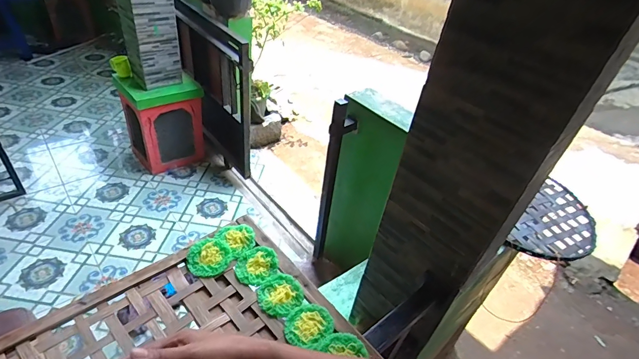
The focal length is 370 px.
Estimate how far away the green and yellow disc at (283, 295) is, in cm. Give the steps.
Endpoints: (261, 310), (298, 281)
Physical size ≈ 8.2 cm
Size in pixels = √((298 − 261)² + (310 − 281)²) = 47 px
Distance from the camera = focal length × physical size / size in pixels = 370 × 8.2 / 47 = 64.6 cm
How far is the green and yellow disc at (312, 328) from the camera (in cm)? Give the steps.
Endpoints: (284, 326), (334, 326)
Physical size ≈ 8.3 cm
Size in pixels = 334 − 284 = 50 px
Distance from the camera = focal length × physical size / size in pixels = 370 × 8.3 / 50 = 61.4 cm
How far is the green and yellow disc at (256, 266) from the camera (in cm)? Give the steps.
Endpoints: (233, 268), (278, 267)
Physical size ≈ 8.3 cm
Size in pixels = √((278 − 233)² + (268 − 267)²) = 45 px
Distance from the camera = focal length × physical size / size in pixels = 370 × 8.3 / 45 = 68.2 cm
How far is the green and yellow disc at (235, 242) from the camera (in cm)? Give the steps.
Endpoints: (226, 225), (249, 249)
Physical size ≈ 6.5 cm
Size in pixels = √((249 − 226)² + (249 − 225)²) = 33 px
Distance from the camera = focal length × physical size / size in pixels = 370 × 6.5 / 33 = 72.9 cm
